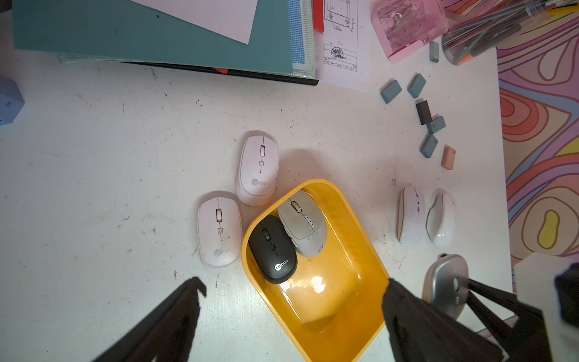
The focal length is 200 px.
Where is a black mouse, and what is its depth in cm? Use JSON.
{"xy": [272, 251], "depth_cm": 29.7}
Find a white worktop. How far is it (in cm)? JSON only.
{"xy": [125, 157], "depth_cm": 26.4}
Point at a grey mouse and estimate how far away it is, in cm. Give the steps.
Pixel: (302, 223)
Endpoints: (290, 196), (320, 252)
Size in pixels = √((320 - 290)² + (252 - 196)²) = 64 px
True size ≈ 9.1 cm
Distance from the camera = focal length × true size / size in pixels = 200 × 9.1 / 64 = 28.4 cm
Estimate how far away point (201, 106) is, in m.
0.30
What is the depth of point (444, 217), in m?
0.44
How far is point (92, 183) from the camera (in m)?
0.25
